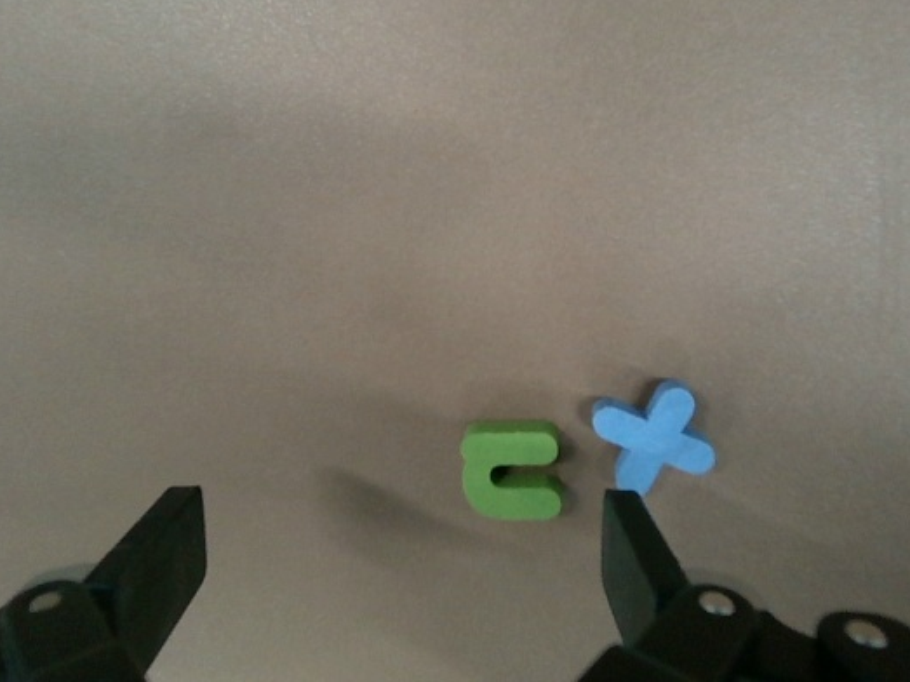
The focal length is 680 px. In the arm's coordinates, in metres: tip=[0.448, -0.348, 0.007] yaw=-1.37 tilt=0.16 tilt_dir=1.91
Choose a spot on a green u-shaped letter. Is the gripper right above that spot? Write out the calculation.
Green u-shaped letter: pixel (484, 489)
Going straight down, the gripper lands at: (417, 497)
Error right in the picture ≈ 0.019 m
Error up in the picture ≈ 0.006 m
Picture right, in the arm's axes = (cos(yaw), sin(yaw)) = (cos(-1.37), sin(-1.37)) = (0.199, -0.980)
Picture up, in the arm's axes = (-sin(yaw), cos(yaw)) = (0.980, 0.199)
Move = error right × picture right + error up × picture up = 0.019 × (0.199, -0.980) + 0.006 × (0.980, 0.199) = (0.010, -0.017) m
New position = tip + move = (0.448, -0.348) + (0.010, -0.017) = (0.458, -0.365) m
Length of the move = √(0.010² + (-0.017)²) = 0.01972 m
Lined up (within 0.02 m)? 0.01972 < 0.02, so yes
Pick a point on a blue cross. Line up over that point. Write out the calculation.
Blue cross: pixel (653, 437)
Going straight down, the gripper lands at: (417, 497)
Error right in the picture ≈ 0.059 m
Error up in the picture ≈ 0.022 m
Picture right, in the arm's axes = (cos(yaw), sin(yaw)) = (cos(-1.37), sin(-1.37)) = (0.199, -0.980)
Picture up, in the arm's axes = (-sin(yaw), cos(yaw)) = (0.980, 0.199)
Move = error right × picture right + error up × picture up = 0.059 × (0.199, -0.980) + 0.022 × (0.980, 0.199) = (0.033, -0.053) m
New position = tip + move = (0.448, -0.348) + (0.033, -0.053) = (0.481, -0.401) m
Length of the move = √(0.033² + (-0.053)²) = 0.062 m
Already lined up (within 0.02 m)? 0.062 ≥ 0.02, so no
